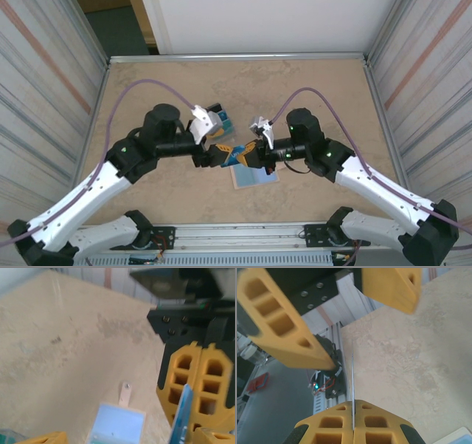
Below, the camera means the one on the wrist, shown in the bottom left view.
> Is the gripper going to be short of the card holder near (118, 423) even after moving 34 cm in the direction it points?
nope
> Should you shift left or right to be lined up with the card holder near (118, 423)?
Left, that's it.
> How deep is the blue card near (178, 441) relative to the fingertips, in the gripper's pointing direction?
It's 0.012 m.
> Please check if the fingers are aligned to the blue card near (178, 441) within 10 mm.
nope
